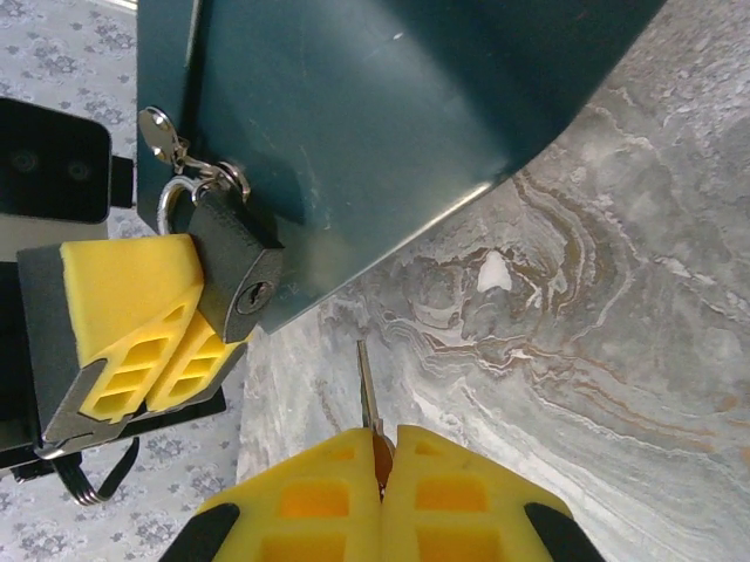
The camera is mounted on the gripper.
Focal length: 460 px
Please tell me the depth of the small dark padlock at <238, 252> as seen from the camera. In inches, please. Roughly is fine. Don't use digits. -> four inches
